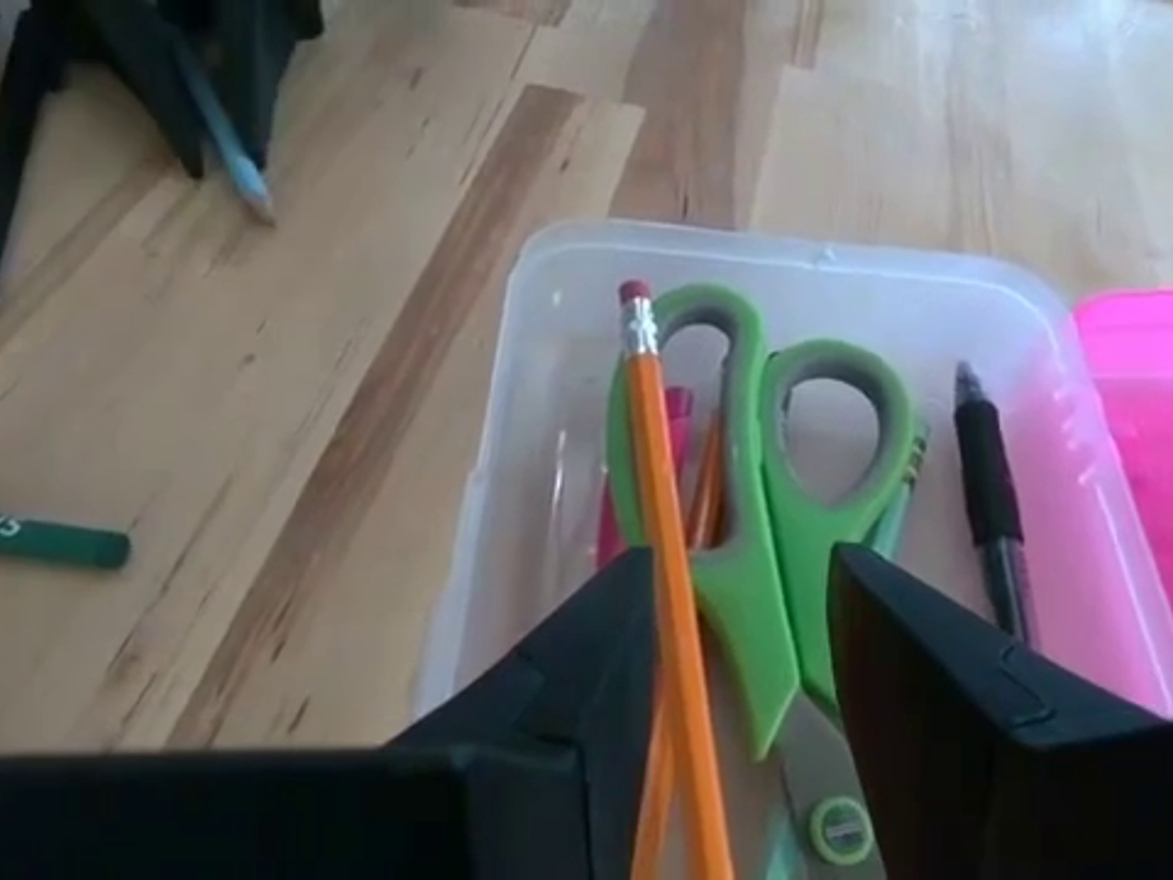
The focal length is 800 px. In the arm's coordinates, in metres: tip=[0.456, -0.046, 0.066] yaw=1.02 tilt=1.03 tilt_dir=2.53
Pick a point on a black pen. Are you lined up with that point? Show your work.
Black pen: at (988, 490)
Spot straight below the gripper: (680, 734)
Offset right in the picture: about 0.074 m
Offset up in the picture: about 0.056 m
Picture right, in the arm's axes = (cos(yaw), sin(yaw)) = (cos(1.02), sin(1.02)) = (0.523, 0.852)
Picture up, in the arm's axes = (-sin(yaw), cos(yaw)) = (-0.852, 0.523)
Move = offset right * picture right + offset up * picture up = 0.074 * (0.523, 0.852) + 0.056 * (-0.852, 0.523) = (-0.009, 0.092) m
Goal = tip + move = (0.456, -0.046) + (-0.009, 0.092) = (0.447, 0.046) m
Distance to move = sqrt((-0.009)^2 + 0.092^2) = 0.092 m
Lined up (within 0.02 m)? 0.092 >= 0.02, so no
